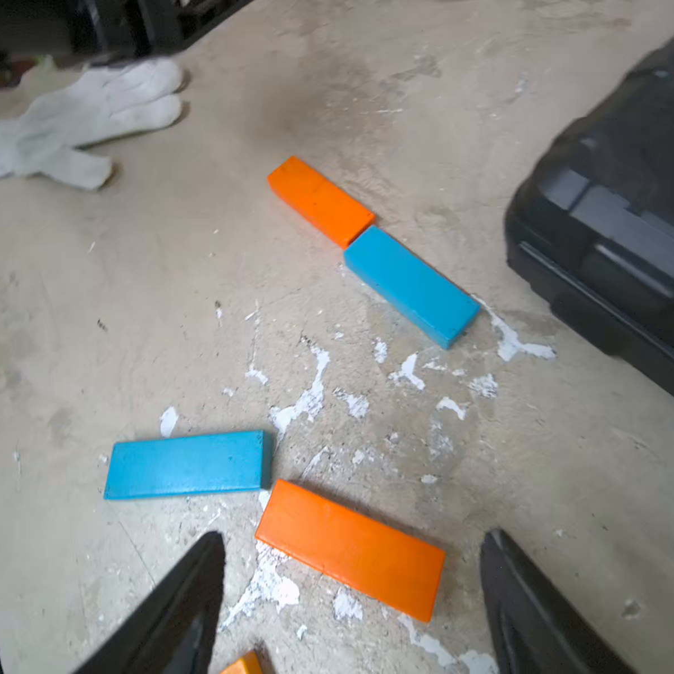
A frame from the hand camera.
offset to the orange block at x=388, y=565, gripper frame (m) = 0.02 right / 0.08 down / 0.05 forward
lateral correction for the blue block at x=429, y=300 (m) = 0.05 right
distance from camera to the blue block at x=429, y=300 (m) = 0.23
